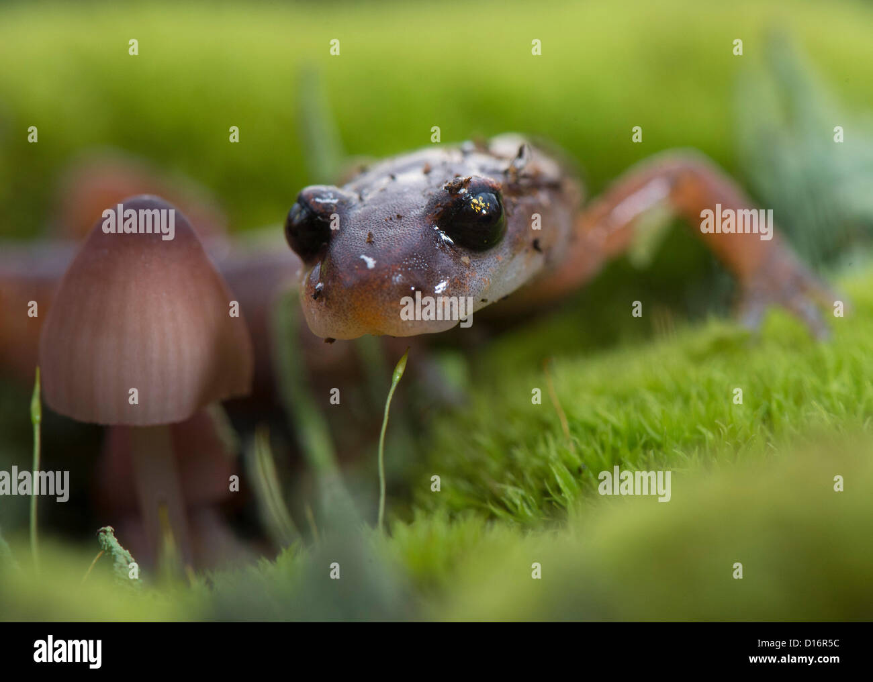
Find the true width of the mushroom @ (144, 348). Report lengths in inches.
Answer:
0.4 inches
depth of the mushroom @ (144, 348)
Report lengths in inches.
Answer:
2.0 inches
